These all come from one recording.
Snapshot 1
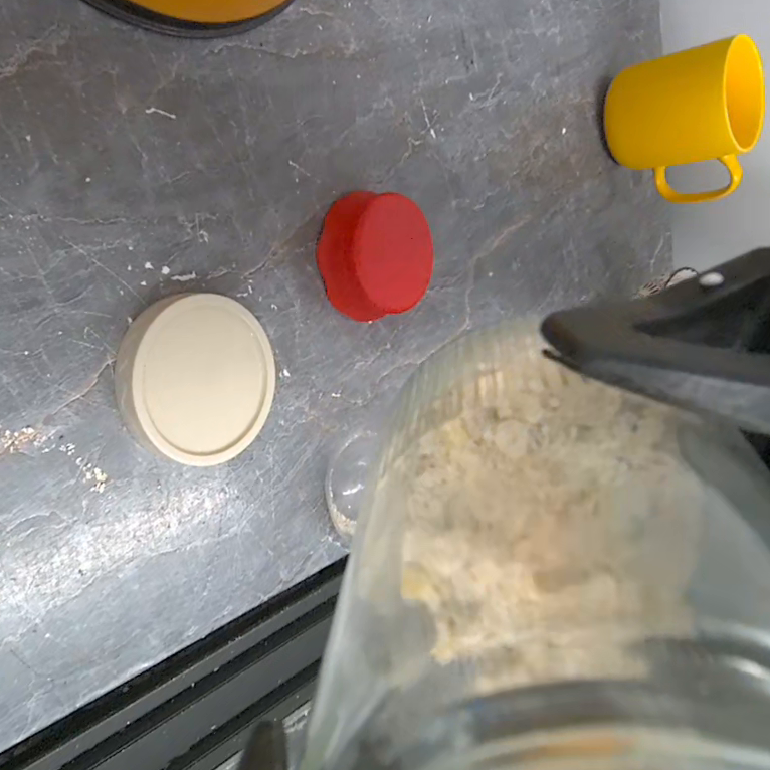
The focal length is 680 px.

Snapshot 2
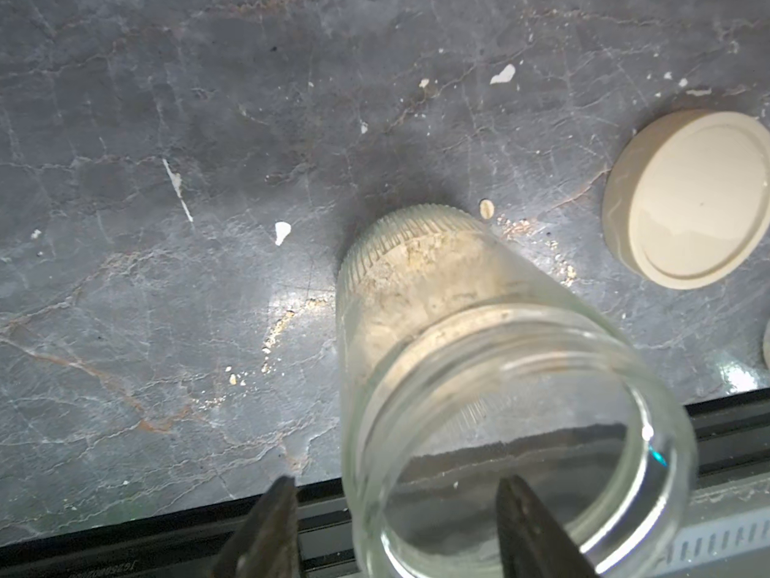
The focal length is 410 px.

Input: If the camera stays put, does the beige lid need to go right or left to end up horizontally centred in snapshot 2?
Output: left
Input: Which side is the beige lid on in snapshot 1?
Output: left
